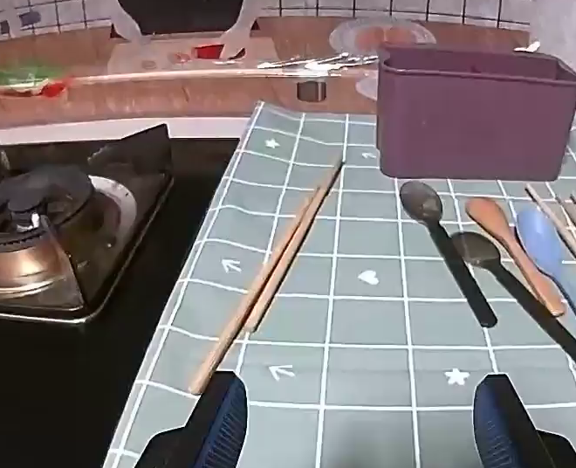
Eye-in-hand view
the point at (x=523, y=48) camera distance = 0.544 m
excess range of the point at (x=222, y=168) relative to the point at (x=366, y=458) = 0.260 m
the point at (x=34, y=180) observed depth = 0.445 m
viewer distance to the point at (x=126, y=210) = 0.442 m
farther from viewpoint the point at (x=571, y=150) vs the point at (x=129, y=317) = the point at (x=571, y=150)
